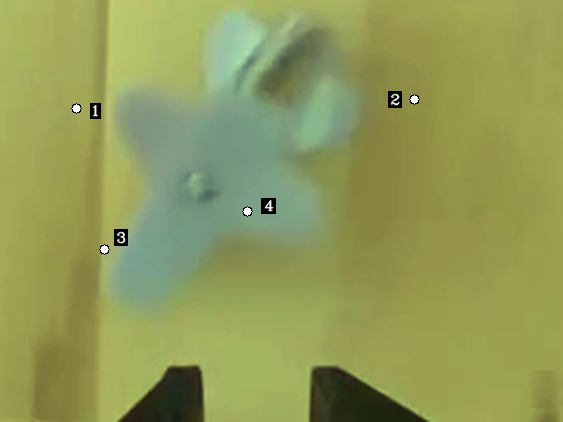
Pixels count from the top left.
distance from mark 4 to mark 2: 3.7 cm
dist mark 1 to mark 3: 2.9 cm
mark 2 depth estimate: 14.6 cm
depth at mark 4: 15.0 cm
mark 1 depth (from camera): 14.7 cm
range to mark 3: 15.3 cm
